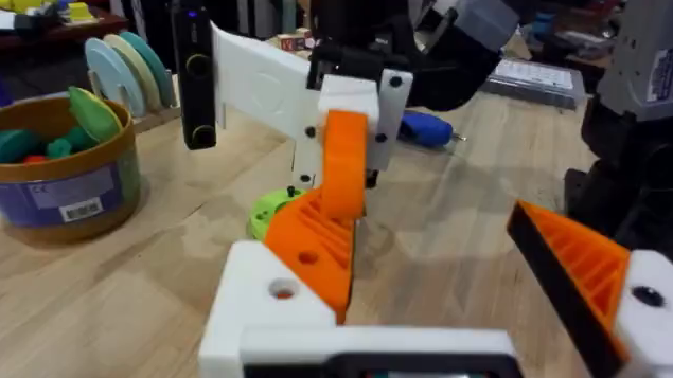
I'm trying to tell which is farther from the camera, point (360, 252) or point (271, 51).
Answer:
Point (360, 252)
What is the distance between the camera and point (304, 305)?
Answer:
10.0 cm
What is the depth value of point (284, 67)?
Answer:
26.8 cm
What's the z-distance of point (271, 75) from the camera?
Answer:
27.7 cm
Is distance camera to point (153, 343) smaller than 20 cm? Yes or no?
Answer:
No
depth from camera for point (206, 154)
Answer:
52.7 cm
how far point (360, 252) from point (271, 51)
Answer:
21.4 cm
